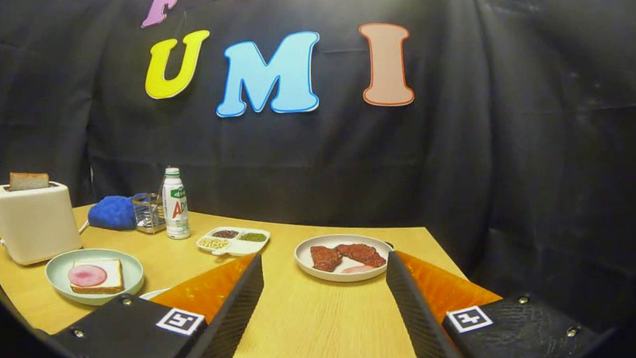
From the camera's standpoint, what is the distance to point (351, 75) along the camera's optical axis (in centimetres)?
59.8

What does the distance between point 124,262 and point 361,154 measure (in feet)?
1.851

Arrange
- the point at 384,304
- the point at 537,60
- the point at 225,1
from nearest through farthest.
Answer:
the point at 384,304, the point at 537,60, the point at 225,1

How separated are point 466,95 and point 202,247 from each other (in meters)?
0.700

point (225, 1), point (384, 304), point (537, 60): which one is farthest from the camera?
point (225, 1)

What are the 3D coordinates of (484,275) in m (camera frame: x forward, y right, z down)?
(0.555, 0.442, 0.316)

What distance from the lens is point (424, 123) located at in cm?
59.6

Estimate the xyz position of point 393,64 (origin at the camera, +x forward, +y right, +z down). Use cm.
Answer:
(55.9, 18.5, -31.7)

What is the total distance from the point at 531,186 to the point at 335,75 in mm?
597

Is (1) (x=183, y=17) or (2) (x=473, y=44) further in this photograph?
(1) (x=183, y=17)

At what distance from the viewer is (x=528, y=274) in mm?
486

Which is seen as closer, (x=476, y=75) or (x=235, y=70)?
(x=476, y=75)

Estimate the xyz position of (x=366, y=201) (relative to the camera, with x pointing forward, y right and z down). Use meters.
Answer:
(0.642, 0.121, 0.066)

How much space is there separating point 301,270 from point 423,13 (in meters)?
0.732

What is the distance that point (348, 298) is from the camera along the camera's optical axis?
0.298 metres

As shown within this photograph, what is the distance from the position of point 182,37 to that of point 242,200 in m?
0.658

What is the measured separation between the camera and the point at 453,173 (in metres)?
0.577

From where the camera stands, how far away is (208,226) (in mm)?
577

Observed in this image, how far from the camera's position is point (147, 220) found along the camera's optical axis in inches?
18.84

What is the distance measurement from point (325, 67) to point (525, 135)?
21.88 inches

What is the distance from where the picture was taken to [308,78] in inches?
24.11

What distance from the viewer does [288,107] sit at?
63.4 centimetres

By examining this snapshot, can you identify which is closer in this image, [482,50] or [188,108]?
[482,50]
